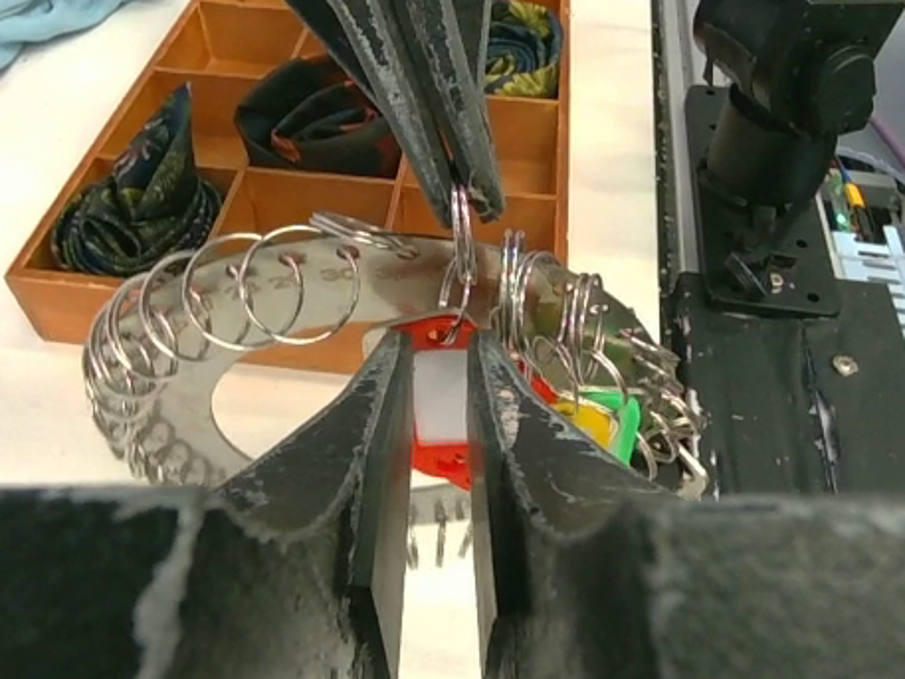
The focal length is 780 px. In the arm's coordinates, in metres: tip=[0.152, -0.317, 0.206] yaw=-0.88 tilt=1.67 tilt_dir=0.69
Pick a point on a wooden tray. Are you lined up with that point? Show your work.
Wooden tray: at (236, 30)
Spot straight below the gripper: (437, 345)
Offset right in the picture: about -0.146 m
Offset up in the picture: about 0.397 m
Picture right, in the arm's axes = (cos(yaw), sin(yaw)) = (cos(-0.88), sin(-0.88)) = (0.637, -0.771)
Picture up, in the arm's axes = (-sin(yaw), cos(yaw)) = (0.771, 0.637)
Move = offset right * picture right + offset up * picture up = -0.146 * (0.637, -0.771) + 0.397 * (0.771, 0.637) = (0.213, 0.365) m
Goal = tip + move = (0.152, -0.317) + (0.213, 0.365) = (0.365, 0.048) m
Distance to move = sqrt(0.213^2 + 0.365^2) = 0.423 m
Lined up (within 0.02 m)? 0.423 >= 0.02, so no
